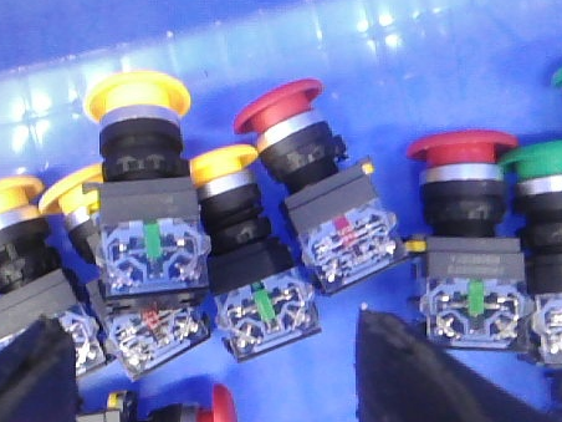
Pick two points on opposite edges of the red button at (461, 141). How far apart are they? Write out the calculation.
Physical size ≈ 1.1 cm
Edges: (461, 130), (463, 161)
Size in pixels = √((463 − 461)² + (161 − 130)²) = 31 px
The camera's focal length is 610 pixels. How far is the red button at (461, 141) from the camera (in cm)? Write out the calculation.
Depth = focal length × physical size / size in pixels = 610 × 1.1 / 31 = 21.6 cm
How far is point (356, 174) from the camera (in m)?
0.221
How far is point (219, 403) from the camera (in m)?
0.211
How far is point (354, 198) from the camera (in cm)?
21.9
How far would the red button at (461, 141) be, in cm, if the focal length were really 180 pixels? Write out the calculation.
Depth = focal length × physical size / size in pixels = 180 × 1.1 / 31 = 6.4 cm
